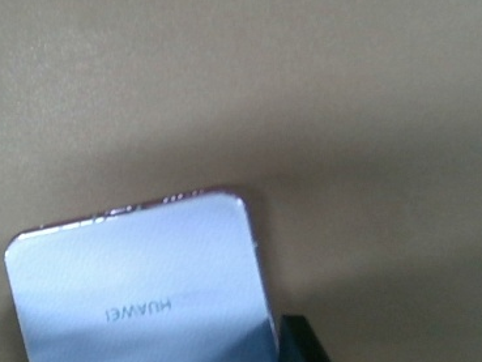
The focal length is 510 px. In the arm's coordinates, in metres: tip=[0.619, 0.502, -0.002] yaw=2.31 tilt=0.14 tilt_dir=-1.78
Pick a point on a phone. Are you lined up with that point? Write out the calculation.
Phone: at (148, 331)
Spot straight below the gripper: (137, 327)
Offset right in the image ≈ 0.005 m
Offset up in the image ≈ 0.004 m
Image right, in the arm's axes = (cos(yaw), sin(yaw)) = (cos(2.31), sin(2.31)) = (-0.674, 0.739)
Image up, in the arm's axes = (-sin(yaw), cos(yaw)) = (-0.739, -0.674)
Move = offset right × image right + offset up × image up = 0.005 × (-0.674, 0.739) + 0.004 × (-0.739, -0.674) = (-0.006, 0.001) m
Goal = tip + move = (0.619, 0.502) + (-0.006, 0.001) = (0.613, 0.503) m
Length of the move = √((-0.006)² + 0.001²) = 0.006 m
Lined up (within 0.02 m)? 0.006 < 0.02, so yes
